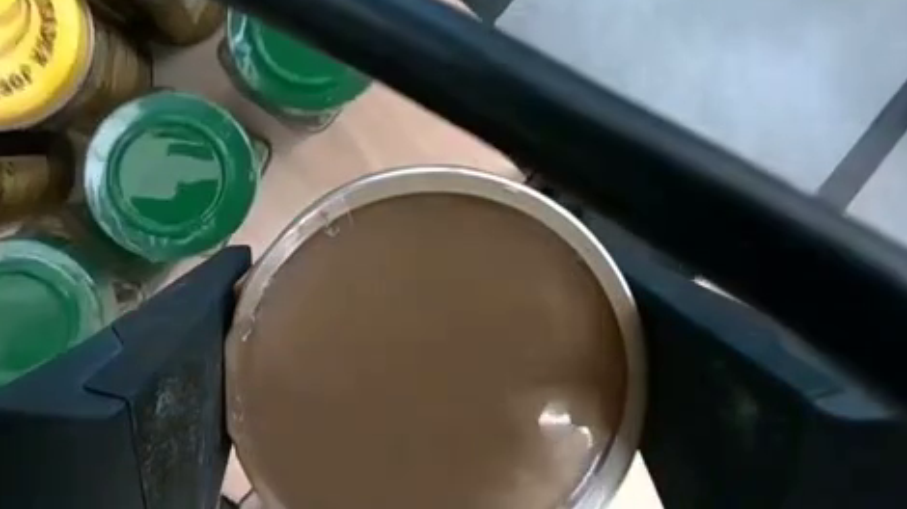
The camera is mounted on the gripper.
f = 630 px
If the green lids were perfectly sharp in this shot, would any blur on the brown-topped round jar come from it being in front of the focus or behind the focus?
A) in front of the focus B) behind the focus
A) in front of the focus
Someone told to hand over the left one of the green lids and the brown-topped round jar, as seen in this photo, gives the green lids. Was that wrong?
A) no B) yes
A) no
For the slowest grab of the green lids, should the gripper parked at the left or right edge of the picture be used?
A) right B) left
A) right
